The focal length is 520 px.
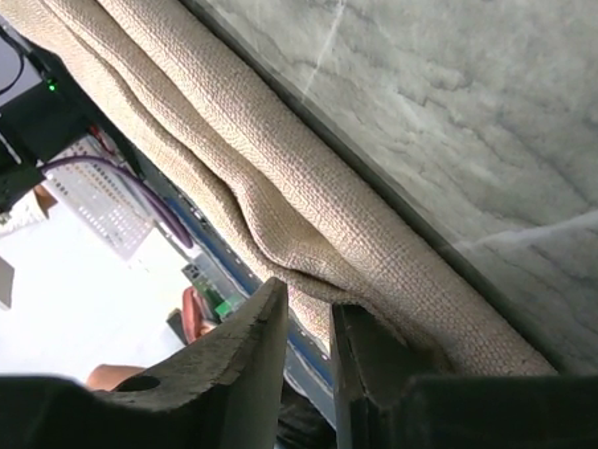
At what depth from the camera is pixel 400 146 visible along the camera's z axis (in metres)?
0.083

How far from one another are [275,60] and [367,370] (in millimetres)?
59

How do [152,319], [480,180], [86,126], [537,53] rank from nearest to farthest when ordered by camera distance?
[537,53] < [480,180] < [86,126] < [152,319]

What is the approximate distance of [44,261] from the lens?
2771 mm

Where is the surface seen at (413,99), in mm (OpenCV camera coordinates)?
(16, -17, 72)

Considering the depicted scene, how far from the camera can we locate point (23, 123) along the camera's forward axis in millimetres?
467

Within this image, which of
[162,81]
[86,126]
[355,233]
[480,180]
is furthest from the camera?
[86,126]

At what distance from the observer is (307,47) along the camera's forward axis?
0.087 meters

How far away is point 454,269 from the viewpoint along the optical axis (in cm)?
9.6

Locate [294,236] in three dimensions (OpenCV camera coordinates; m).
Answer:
(-0.001, 0.003, 0.113)

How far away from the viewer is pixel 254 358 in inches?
3.99

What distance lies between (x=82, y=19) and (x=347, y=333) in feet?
0.319

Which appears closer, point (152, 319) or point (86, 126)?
point (86, 126)

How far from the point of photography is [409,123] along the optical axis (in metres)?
0.077

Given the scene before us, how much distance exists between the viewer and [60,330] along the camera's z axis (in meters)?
2.742

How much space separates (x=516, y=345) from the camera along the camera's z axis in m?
0.086

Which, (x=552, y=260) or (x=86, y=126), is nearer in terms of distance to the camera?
(x=552, y=260)

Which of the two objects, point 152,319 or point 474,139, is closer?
point 474,139

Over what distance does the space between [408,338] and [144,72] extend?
0.083 metres

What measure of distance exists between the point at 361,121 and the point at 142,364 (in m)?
2.888

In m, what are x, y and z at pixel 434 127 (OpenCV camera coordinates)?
(0.019, -0.014, 0.072)

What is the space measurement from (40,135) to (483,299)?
0.475 m
